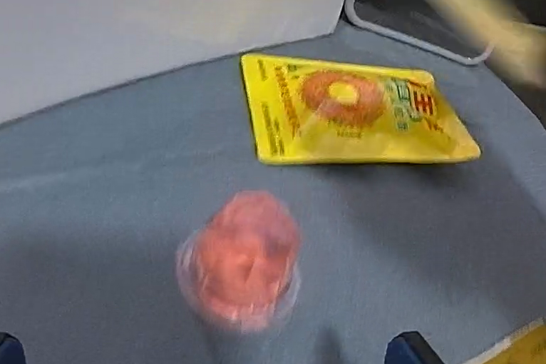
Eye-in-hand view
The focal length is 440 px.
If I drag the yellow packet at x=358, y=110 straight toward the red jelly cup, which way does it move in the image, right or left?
Left
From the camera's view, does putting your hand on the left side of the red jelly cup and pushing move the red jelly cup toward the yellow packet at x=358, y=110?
Yes
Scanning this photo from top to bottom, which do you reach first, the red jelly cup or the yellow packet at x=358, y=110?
The yellow packet
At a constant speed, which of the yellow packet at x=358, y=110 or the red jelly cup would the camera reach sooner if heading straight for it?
The red jelly cup
